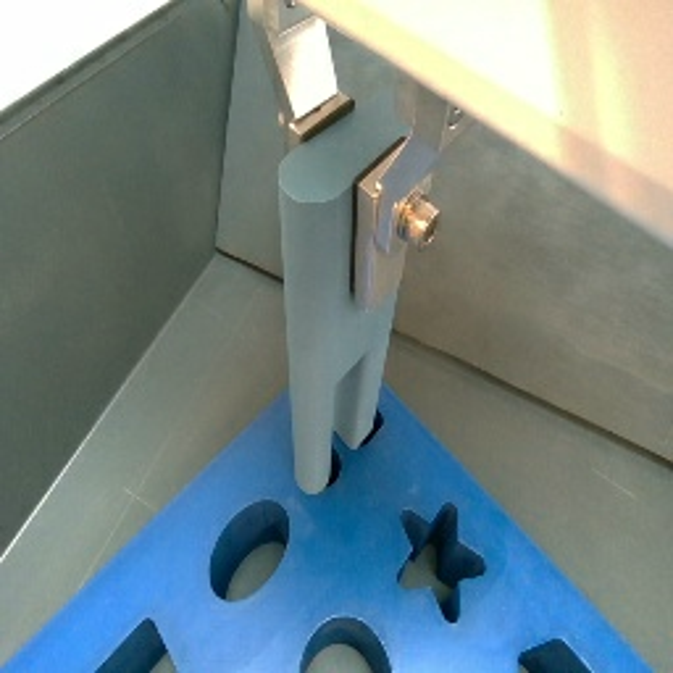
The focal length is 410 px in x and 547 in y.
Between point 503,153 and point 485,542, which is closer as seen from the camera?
point 485,542

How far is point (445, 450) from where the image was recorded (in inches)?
9.53

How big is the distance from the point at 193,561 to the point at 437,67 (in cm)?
20.2

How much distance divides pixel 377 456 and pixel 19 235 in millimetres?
233

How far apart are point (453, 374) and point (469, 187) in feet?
0.363

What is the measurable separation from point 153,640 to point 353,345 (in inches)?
6.15

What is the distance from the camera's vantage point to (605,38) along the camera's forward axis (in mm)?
60

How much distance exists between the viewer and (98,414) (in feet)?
0.988

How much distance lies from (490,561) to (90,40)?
0.346 m

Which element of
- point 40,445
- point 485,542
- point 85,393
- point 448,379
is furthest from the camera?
point 448,379

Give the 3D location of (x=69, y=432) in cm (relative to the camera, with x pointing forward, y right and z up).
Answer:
(28.3, -18.0, -5.0)

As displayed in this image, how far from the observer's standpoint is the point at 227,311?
1.172 feet

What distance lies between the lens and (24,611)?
23.8cm

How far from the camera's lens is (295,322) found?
14.8 cm

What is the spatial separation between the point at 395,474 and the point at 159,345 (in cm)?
21.2

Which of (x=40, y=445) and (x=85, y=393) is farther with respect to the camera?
(x=85, y=393)

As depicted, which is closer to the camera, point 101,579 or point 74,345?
point 101,579

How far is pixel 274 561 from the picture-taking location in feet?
0.824

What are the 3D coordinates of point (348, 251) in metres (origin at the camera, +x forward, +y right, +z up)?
(0.132, 0.006, 0.021)

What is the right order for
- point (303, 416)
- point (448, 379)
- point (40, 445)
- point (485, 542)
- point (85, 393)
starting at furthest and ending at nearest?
point (448, 379), point (85, 393), point (40, 445), point (485, 542), point (303, 416)

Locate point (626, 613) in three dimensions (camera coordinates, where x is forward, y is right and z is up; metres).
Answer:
(0.247, 0.181, -0.127)

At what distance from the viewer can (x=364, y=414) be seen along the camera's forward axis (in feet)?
0.724

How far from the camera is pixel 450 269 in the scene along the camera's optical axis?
1.072 feet
